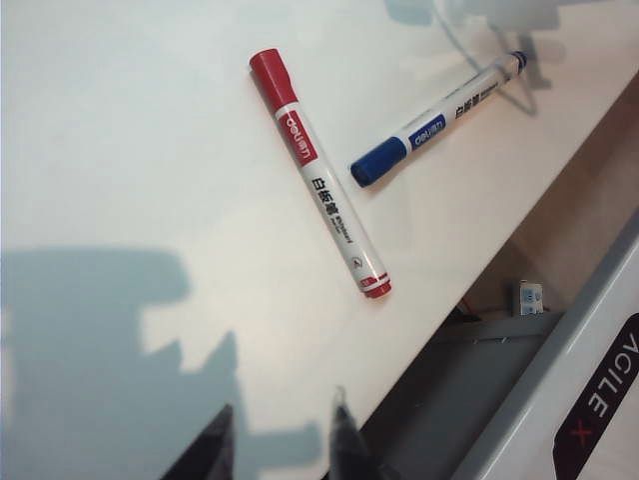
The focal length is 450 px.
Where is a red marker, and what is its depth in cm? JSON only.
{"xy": [319, 173], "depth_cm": 24.0}
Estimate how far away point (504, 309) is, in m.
1.108
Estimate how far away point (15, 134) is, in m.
0.210
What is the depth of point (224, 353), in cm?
22.3
